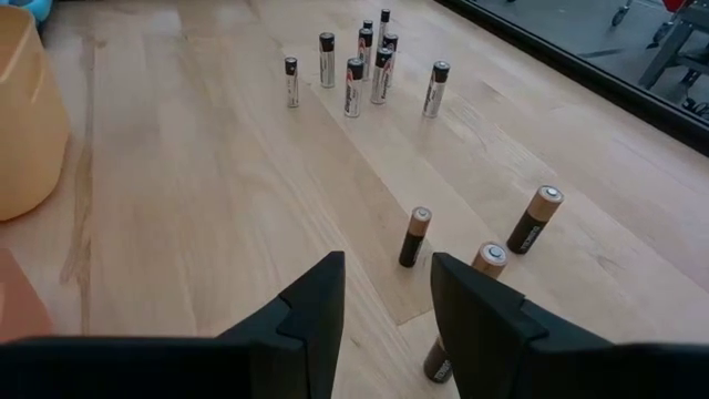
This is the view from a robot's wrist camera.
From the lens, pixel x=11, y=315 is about 0.124 metres away.
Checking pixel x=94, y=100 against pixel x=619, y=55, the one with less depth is pixel x=94, y=100.
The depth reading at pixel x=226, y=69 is 0.355 metres.
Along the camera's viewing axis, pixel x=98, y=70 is 0.334 metres out.
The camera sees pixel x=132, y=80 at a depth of 0.327 metres.
